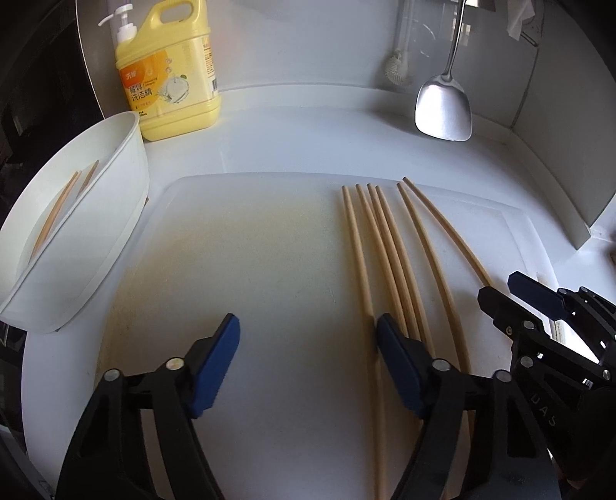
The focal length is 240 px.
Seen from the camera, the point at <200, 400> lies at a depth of 6 cm.
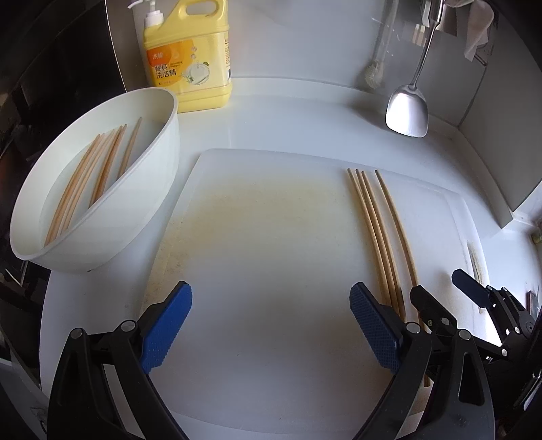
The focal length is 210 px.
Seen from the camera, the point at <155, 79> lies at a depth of 24 cm.
